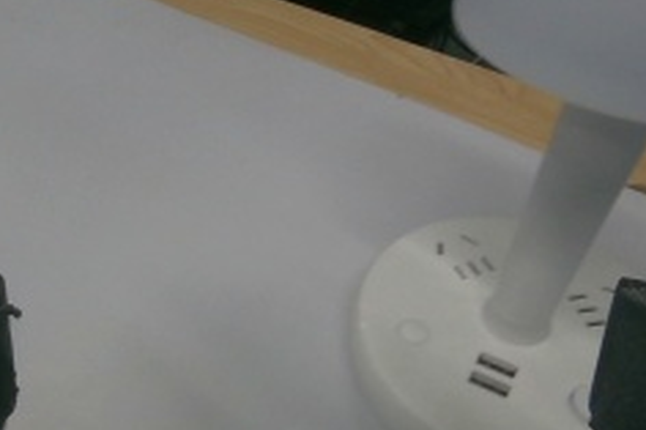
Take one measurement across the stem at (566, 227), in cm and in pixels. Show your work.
True size ≈ 2.1 cm
Opposite edges: (526, 207), (592, 240)
Size in the image = √((592 − 526)² + (240 − 207)²) = 74 px
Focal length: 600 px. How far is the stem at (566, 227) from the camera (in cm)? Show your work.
Distance from the camera = focal length × true size ÷ size in the image = 600 × 2.1 ÷ 74 = 17.0 cm
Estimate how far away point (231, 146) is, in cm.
34.8
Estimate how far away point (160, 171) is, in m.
0.34
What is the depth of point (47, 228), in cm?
31.0
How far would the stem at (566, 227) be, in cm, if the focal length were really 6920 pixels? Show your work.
Distance from the camera = focal length × true size ÷ size in the image = 6920 × 2.1 ÷ 74 = 196.4 cm
